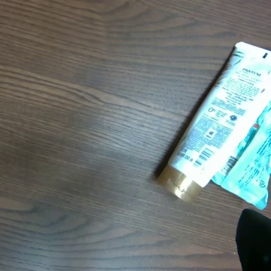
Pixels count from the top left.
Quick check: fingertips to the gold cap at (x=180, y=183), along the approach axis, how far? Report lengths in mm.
151 millimetres.

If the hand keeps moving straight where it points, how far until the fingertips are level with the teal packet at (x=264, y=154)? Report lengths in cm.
17.5 centimetres.

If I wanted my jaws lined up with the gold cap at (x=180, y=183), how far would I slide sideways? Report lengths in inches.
Right 3.4 inches.

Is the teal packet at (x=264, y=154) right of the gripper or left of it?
Right.

